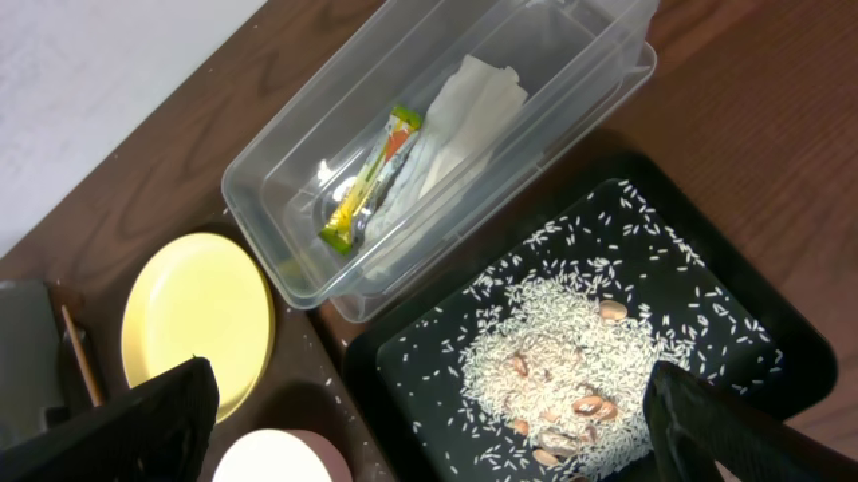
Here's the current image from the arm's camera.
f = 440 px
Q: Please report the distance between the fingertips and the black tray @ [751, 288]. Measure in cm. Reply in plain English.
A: Straight-line range from the fingertips to the black tray @ [751, 288]: 28.2 cm.
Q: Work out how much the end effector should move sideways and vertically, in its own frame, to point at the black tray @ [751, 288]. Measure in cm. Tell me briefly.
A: Move 21.1 cm to the right and 7.5 cm down.
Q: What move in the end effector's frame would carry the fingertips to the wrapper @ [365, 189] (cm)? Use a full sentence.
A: It's 5.2 cm to the left, 4.3 cm down and 27.8 cm forward.
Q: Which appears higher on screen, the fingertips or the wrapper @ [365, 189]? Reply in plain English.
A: In the frame, the wrapper @ [365, 189] appears higher than the fingertips.
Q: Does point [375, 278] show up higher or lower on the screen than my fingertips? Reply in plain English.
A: In the picture, point [375, 278] appears higher than the fingertips.
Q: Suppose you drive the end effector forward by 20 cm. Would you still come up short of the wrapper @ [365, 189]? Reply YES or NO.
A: YES
